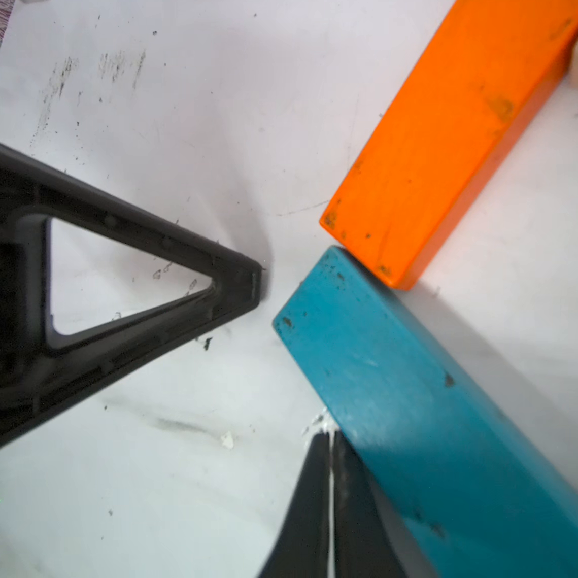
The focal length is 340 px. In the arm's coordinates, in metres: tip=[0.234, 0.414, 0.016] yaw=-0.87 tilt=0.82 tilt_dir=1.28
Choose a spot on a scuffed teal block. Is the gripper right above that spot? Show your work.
Scuffed teal block: at (494, 515)
Where the gripper would land: (336, 452)
Error right in the picture ≈ 0.043 m
Error up in the picture ≈ -0.001 m
Picture right, in the arm's axes = (cos(yaw), sin(yaw)) = (cos(-0.87), sin(-0.87)) = (0.645, -0.764)
Picture up, in the arm's axes = (-sin(yaw), cos(yaw)) = (0.764, 0.645)
Move = error right · picture right + error up · picture up = 0.043 · (0.645, -0.764) + (-0.001) · (0.764, 0.645) = (0.027, -0.033) m
New position = tip + move = (0.234, 0.414) + (0.027, -0.033) = (0.261, 0.381) m
Distance to move = √(0.027² + (-0.033)²) = 0.043 m
Lined up (within 0.02 m)? 0.043 ≥ 0.02, so no
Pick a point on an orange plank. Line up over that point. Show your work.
Orange plank: at (490, 67)
Where the gripper would land: (336, 452)
Error right in the picture ≈ 0.049 m
Error up in the picture ≈ 0.086 m
Picture right, in the arm's axes = (cos(yaw), sin(yaw)) = (cos(-0.87), sin(-0.87)) = (0.645, -0.764)
Picture up, in the arm's axes = (-sin(yaw), cos(yaw)) = (0.764, 0.645)
Move = error right · picture right + error up · picture up = 0.049 · (0.645, -0.764) + 0.086 · (0.764, 0.645) = (0.097, 0.018) m
New position = tip + move = (0.234, 0.414) + (0.097, 0.018) = (0.331, 0.432) m
Distance to move = √(0.097² + 0.018²) = 0.099 m
Lined up already (within 0.02 m)? 0.099 ≥ 0.02, so no
